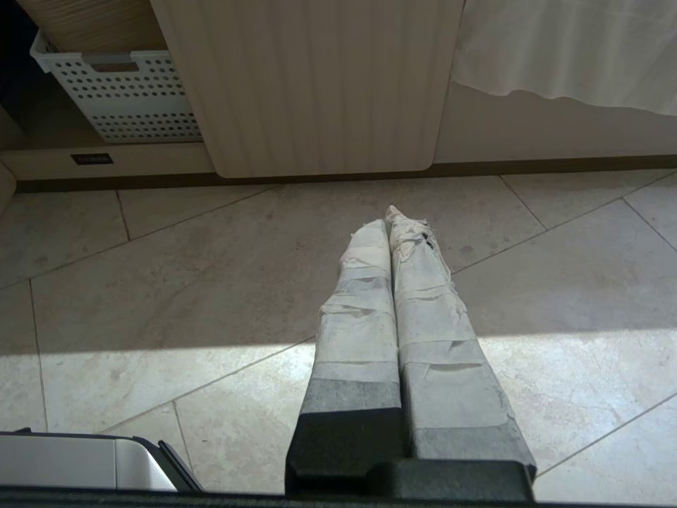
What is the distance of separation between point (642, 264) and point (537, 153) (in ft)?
0.931

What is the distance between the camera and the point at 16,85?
1.014 m

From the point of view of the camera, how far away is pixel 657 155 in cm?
90.2

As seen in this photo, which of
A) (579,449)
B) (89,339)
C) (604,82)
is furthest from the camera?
(89,339)

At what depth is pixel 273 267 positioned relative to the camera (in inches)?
33.47

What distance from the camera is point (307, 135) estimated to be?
0.813m

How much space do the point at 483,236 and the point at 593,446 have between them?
39.4 cm

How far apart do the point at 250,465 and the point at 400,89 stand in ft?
2.037

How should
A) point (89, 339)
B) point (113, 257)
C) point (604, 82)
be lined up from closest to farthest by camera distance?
1. point (604, 82)
2. point (89, 339)
3. point (113, 257)

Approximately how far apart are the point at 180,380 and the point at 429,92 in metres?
0.617

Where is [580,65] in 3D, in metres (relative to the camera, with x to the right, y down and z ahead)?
(0.379, -0.296, 0.697)

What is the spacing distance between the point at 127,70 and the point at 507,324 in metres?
0.781

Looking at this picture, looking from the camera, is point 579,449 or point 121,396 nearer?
point 579,449

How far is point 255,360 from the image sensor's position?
2.476 ft

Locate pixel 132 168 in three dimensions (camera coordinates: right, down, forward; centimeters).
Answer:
(-40.5, -16.9, 90.5)

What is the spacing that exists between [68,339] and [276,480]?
439 mm

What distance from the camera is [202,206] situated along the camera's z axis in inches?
36.78

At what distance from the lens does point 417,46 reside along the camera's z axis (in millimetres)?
661

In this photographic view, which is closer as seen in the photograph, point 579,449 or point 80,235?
point 579,449

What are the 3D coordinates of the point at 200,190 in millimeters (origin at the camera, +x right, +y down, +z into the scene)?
(-286, -133, 957)

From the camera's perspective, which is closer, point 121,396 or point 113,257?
point 121,396

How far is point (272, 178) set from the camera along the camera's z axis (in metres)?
0.962

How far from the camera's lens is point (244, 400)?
0.721 meters
